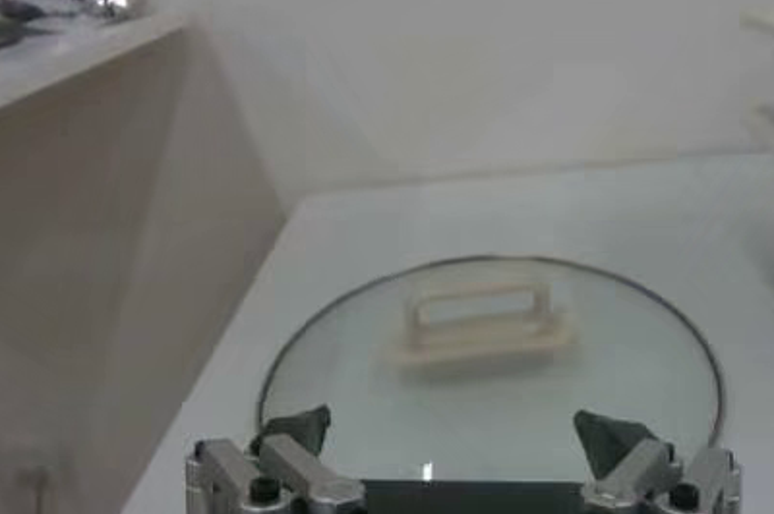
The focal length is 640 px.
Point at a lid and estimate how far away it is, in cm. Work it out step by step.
Position in the image: (457, 358)
Endpoints: (271, 369), (716, 369)
Size in pixels = 716 − 271 = 445 px
Real size ≈ 28.0 cm
Depth = focal length × real size / size in pixels = 640 × 28.0 / 445 = 40.3 cm
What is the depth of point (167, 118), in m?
0.664
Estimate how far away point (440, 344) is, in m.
0.376
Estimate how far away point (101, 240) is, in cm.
74.2
